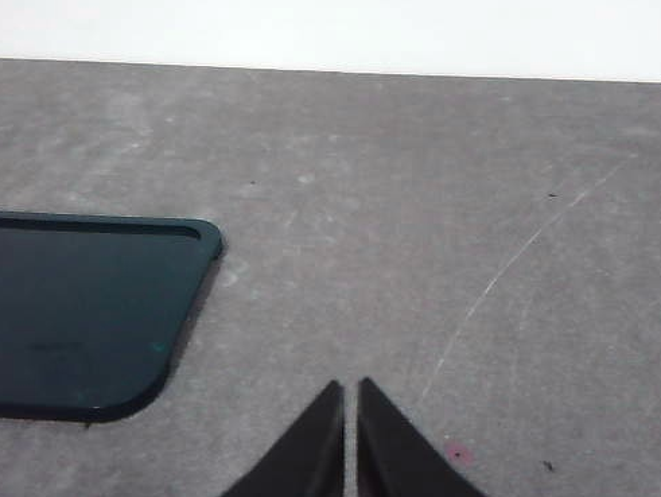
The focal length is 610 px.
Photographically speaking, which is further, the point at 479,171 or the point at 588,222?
the point at 479,171

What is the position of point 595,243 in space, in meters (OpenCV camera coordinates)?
(0.172, -0.003, 0.390)

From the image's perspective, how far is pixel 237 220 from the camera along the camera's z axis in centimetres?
41.1

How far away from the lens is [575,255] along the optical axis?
0.379m

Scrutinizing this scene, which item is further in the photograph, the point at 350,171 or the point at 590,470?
the point at 350,171

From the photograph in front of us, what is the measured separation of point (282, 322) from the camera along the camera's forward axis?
32.2cm

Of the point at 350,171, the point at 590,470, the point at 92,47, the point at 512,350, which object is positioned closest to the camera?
the point at 590,470

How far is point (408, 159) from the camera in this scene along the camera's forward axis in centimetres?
49.7

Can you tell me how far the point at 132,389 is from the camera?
0.900 feet

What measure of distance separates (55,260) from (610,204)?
37.3 cm

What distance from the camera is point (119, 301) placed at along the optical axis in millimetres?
332

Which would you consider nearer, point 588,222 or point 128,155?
point 588,222

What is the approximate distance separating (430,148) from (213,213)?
0.662 ft

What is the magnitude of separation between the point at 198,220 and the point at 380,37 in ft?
1.196

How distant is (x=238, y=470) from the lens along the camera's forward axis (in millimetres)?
244

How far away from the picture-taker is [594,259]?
37.5 cm

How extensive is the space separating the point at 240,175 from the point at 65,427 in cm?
24.7

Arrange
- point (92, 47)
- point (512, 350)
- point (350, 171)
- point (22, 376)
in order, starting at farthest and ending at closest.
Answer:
point (92, 47), point (350, 171), point (512, 350), point (22, 376)

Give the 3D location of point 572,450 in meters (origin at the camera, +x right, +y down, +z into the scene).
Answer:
(0.102, 0.085, 0.253)

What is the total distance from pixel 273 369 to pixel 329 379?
27mm

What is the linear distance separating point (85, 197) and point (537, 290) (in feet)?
1.022

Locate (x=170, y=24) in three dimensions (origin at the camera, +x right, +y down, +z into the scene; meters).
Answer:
(-0.174, -0.243, 0.670)

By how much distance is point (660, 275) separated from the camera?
36.1 cm
